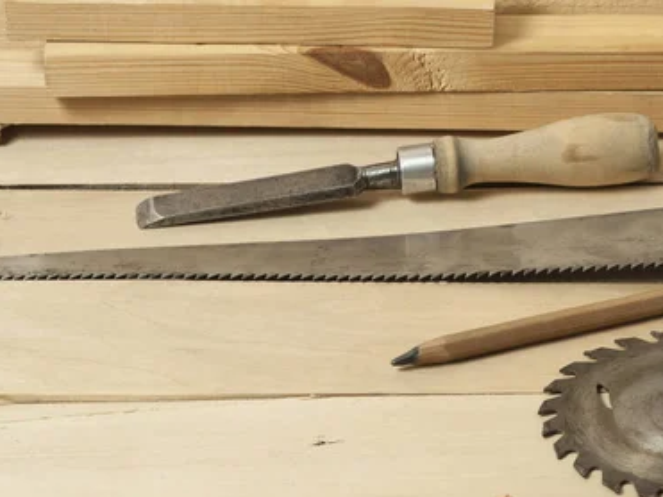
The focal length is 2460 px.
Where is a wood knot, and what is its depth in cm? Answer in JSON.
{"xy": [354, 65], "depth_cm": 133.8}
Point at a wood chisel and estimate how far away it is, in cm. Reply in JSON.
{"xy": [436, 168], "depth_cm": 128.2}
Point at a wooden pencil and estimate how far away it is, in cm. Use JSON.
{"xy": [579, 320], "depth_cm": 116.3}
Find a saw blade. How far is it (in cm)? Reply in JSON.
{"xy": [456, 252], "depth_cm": 122.6}
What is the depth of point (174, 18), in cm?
134.0
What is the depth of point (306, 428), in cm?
111.3
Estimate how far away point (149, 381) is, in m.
1.145
